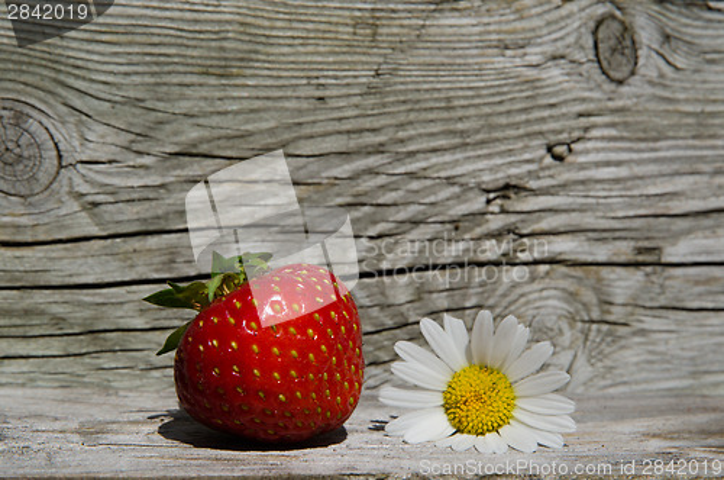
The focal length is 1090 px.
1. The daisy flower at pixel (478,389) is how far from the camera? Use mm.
About 232 millimetres.
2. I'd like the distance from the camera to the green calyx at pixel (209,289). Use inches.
About 8.4 inches.
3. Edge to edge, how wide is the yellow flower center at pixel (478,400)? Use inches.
About 0.6 inches.
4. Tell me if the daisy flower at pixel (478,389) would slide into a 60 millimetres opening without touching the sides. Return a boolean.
True
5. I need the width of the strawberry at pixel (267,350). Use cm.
About 3.5 centimetres.
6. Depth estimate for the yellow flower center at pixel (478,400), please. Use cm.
About 23.1 centimetres.
